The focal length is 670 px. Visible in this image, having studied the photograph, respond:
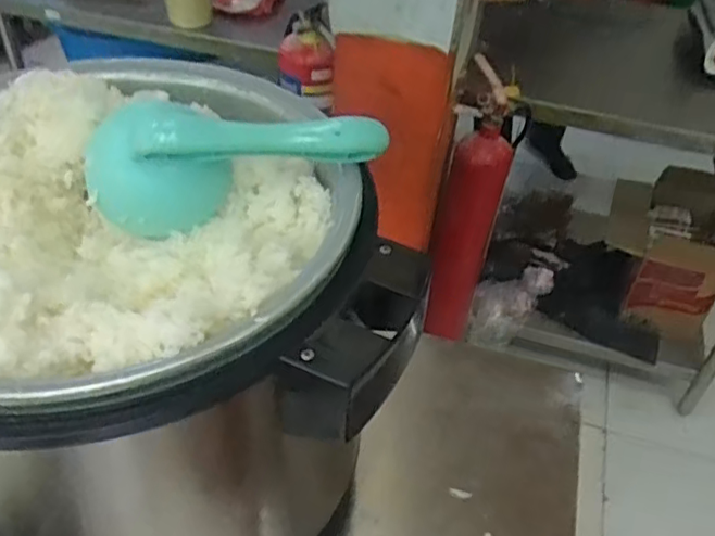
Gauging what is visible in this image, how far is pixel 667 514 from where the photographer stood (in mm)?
1528

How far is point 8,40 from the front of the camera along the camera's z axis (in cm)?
164.3

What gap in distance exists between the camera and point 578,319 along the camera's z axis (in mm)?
1811

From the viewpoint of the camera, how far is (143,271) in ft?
1.43

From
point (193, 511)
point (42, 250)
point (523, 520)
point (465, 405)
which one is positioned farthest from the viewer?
point (465, 405)

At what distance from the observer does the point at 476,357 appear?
781mm

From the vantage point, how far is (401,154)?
1356mm

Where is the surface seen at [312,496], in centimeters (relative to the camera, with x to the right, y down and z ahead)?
(-3.9, 19.6, 57.8)

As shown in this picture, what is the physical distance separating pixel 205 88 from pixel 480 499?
0.46 m

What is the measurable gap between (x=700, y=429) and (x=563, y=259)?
58.3 cm

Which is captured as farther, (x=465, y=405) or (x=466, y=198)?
(x=466, y=198)

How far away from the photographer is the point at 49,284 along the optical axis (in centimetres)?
39.7

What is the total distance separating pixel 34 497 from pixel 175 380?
0.457 ft

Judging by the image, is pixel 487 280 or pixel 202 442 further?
pixel 487 280

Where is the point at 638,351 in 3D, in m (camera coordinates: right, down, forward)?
(0.758, 0.224, 1.814)

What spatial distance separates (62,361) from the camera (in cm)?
36.4

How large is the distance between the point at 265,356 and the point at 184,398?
4.7 cm

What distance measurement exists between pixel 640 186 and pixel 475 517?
1.61 m

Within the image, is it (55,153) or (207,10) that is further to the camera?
(207,10)

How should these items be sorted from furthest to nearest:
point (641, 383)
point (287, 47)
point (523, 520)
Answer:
point (641, 383) → point (287, 47) → point (523, 520)

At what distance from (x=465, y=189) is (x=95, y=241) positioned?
1116mm

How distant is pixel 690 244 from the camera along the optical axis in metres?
1.52

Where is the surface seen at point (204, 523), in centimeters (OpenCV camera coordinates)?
(-11.6, 19.5, 51.2)
